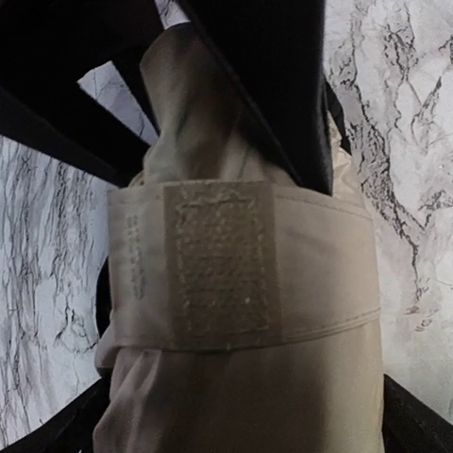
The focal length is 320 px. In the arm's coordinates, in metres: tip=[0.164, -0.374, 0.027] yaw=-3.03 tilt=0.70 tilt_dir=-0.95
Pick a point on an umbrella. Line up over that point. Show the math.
Umbrella: at (243, 378)
Where the gripper would land: (264, 381)
Error right in the image ≈ 0.018 m (measured in the arm's xy plane; from this camera angle, the point appears left of the landing spot)
Error up in the image ≈ 0.019 m
Image right, in the arm's axes = (cos(yaw), sin(yaw)) = (cos(-3.03), sin(-3.03)) = (-0.994, -0.111)
Image up, in the arm's axes = (-sin(yaw), cos(yaw)) = (0.111, -0.994)
Move = error right × image right + error up × image up = 0.018 × (-0.994, -0.111) + 0.019 × (0.111, -0.994) = (-0.016, -0.021) m
New position = tip + move = (0.164, -0.374) + (-0.016, -0.021) = (0.148, -0.395) m
Length of the move = √((-0.016)² + (-0.021)²) = 0.026 m
Lined up already (within 0.02 m)? 0.026 ≥ 0.02, so no
